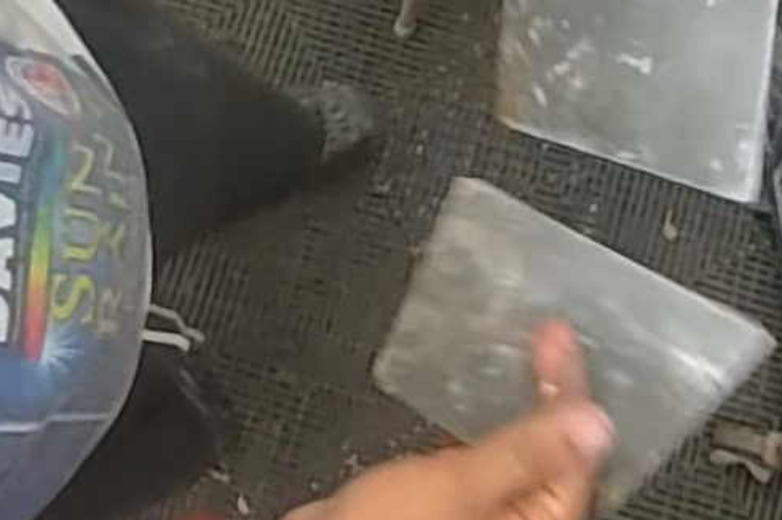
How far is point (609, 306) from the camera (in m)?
0.46
